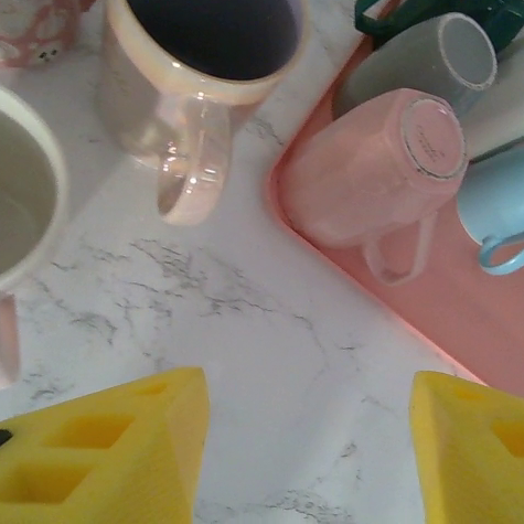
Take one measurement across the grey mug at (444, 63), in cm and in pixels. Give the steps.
Real span ≈ 9.5 cm
Opposite edges: (359, 65), (497, 63)
Apparent span = √((497 - 359)² + (65 - 63)²) = 138 px
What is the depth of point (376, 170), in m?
0.228
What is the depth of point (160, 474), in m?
0.068
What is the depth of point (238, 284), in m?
0.288
